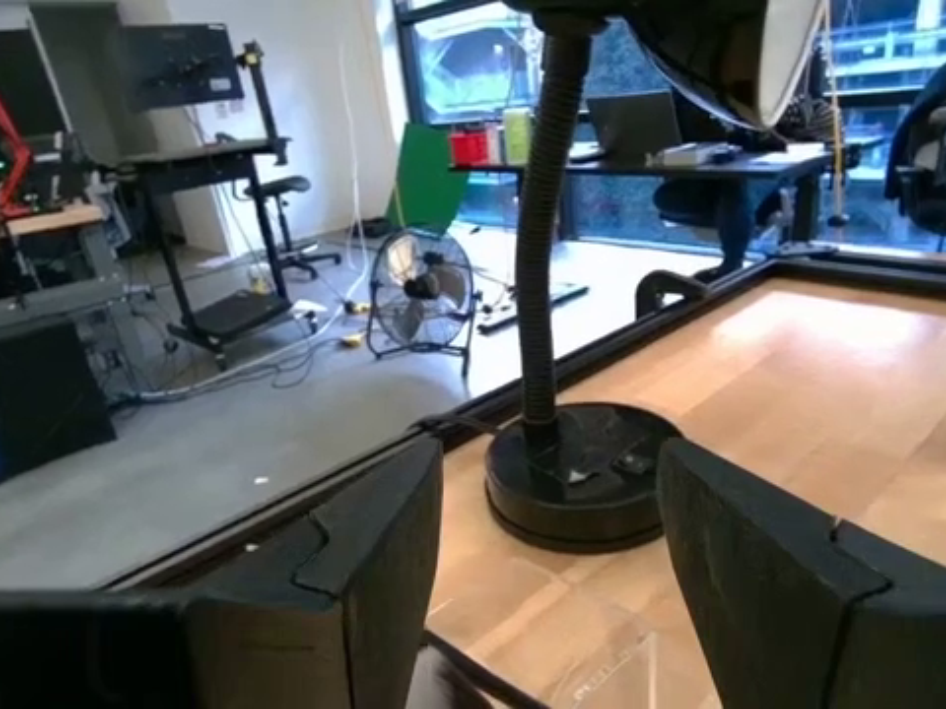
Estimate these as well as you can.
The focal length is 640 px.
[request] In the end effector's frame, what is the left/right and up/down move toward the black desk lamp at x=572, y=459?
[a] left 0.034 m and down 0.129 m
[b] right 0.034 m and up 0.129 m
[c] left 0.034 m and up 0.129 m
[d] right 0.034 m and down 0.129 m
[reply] [d]
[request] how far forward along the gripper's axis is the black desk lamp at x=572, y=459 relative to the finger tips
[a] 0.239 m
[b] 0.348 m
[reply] [a]
